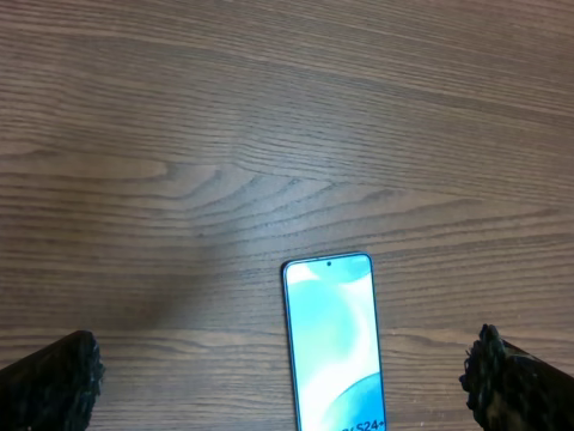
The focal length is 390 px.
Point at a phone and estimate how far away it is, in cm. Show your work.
Location: (329, 281)
Edge pixels: (290, 348), (378, 340)
Apparent size = sqrt((378 - 290)^2 + (348 - 340)^2) = 88 px
True size: about 7.4 cm
Depth = focal length * true size / apparent size = 390 * 7.4 / 88 = 32.8 cm
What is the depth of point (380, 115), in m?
0.33
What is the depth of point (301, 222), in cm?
31.4
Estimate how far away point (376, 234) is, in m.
0.33
